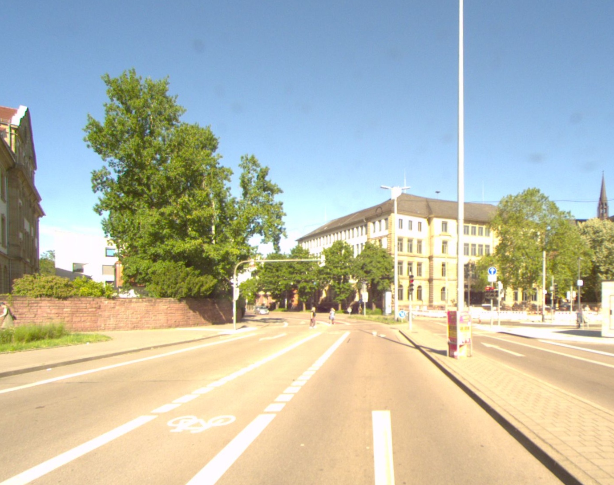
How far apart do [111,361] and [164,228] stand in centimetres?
2091

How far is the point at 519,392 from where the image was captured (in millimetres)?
6175

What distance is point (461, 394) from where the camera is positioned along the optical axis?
6576 mm

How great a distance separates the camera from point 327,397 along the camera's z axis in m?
7.27

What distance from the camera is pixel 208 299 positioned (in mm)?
36214

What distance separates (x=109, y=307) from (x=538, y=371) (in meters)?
26.6

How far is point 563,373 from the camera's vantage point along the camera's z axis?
28.3 feet

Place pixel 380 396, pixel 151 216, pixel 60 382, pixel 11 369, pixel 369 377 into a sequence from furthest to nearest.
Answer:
1. pixel 151 216
2. pixel 11 369
3. pixel 60 382
4. pixel 369 377
5. pixel 380 396

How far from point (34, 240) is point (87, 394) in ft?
186

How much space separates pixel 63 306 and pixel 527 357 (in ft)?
84.6

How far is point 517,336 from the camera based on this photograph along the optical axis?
20339 millimetres

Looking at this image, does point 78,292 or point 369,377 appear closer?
point 369,377

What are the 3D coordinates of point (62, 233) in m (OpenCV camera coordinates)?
(-43.39, -0.76, 83.43)

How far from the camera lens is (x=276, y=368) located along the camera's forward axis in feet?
37.8

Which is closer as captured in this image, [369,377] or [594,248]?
[369,377]

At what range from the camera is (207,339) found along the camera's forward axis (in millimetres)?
23336

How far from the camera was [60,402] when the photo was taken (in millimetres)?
8226

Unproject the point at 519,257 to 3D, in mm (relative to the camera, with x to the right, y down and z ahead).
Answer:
(31946, 1973, 56821)

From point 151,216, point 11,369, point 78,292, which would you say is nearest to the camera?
point 11,369

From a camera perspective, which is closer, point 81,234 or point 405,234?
point 405,234

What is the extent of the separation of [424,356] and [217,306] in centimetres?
2816

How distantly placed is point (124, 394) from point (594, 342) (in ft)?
57.5

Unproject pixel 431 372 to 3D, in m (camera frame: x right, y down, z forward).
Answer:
(3.13, 3.20, 9.38)
